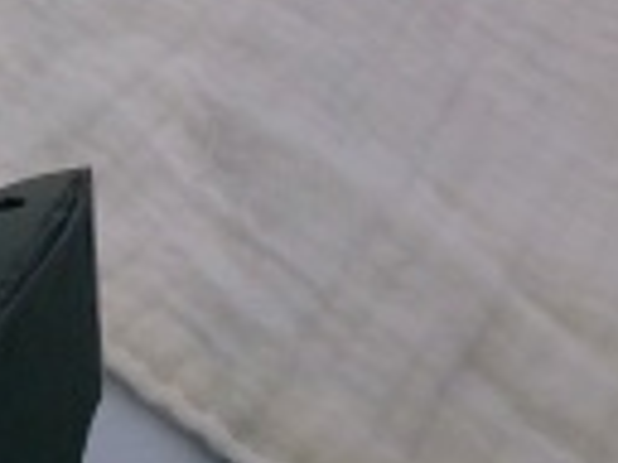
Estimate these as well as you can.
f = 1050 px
Question: Who is nearer to the camera, the cloth @ (393,31) or the point at (16,219)?
Answer: The point at (16,219).

Question: In this picture, how far from the camera is the point at (176,50)?
Answer: 19.6 cm.

Question: Give me the range from the camera to the point at (509,60).
Answer: 20.2 cm.

Question: Give an estimate of the distance between the point at (509,60) and the point at (94,441).
Answer: 10.8 cm.

Question: From the camera, how far is the point at (94,441)?
Answer: 14.8 cm.

Question: camera to the point at (205,229) distance pls
Answer: 17.2 cm.

Question: Find the depth of the point at (45,277).
Answer: 8.5 cm.

